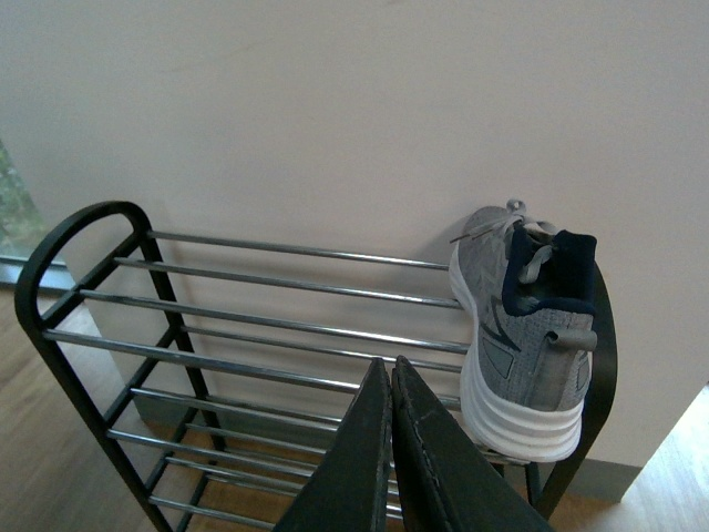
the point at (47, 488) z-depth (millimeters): 847
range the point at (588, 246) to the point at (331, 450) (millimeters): 268
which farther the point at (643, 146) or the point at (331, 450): point at (643, 146)
